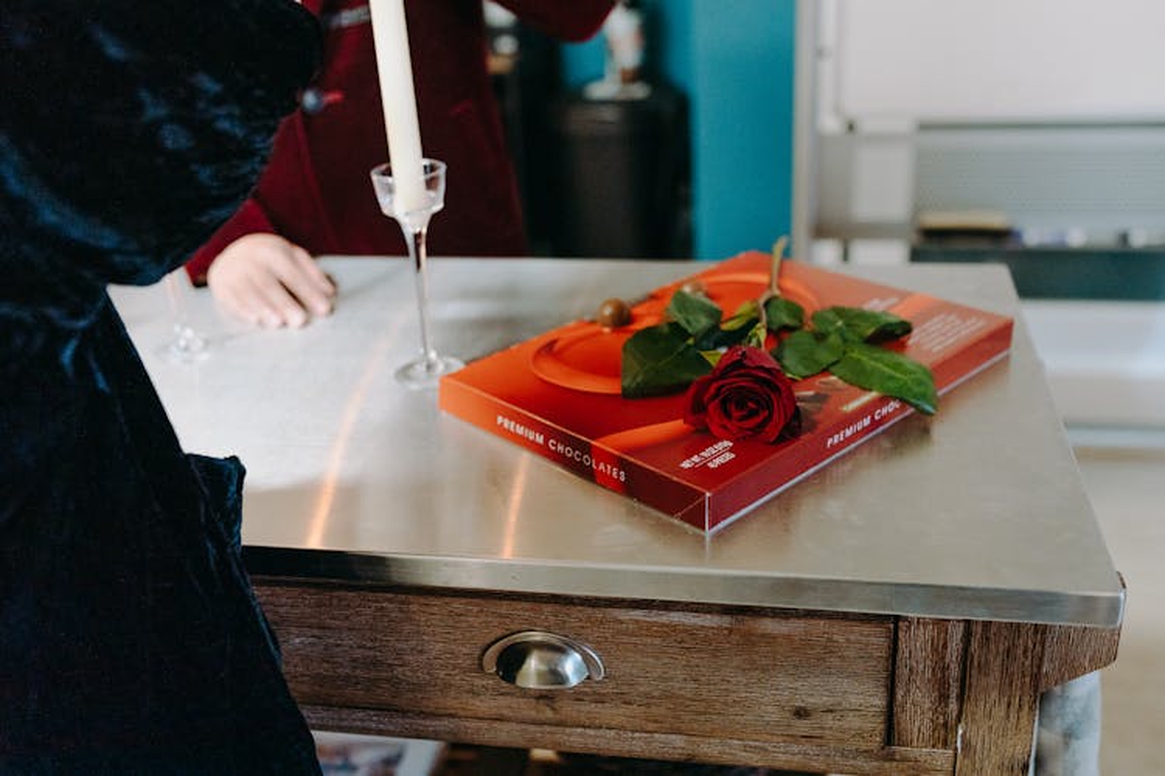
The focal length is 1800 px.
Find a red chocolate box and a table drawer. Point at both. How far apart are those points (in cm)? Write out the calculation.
Red chocolate box: pixel (654, 433), depth ≈ 121.2 cm
Table drawer: pixel (626, 644), depth ≈ 117.8 cm
Gap in the image plane ≈ 13.9 cm
Depth gap = 121.2 - 117.8 = 3.4 cm
Straight-line distance = √(gap in the image plane² + depth gap²) = √(13.9² + 3.4²) = 14.3 cm
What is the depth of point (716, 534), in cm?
115.1
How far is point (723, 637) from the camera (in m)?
1.161
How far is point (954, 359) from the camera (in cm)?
131.7
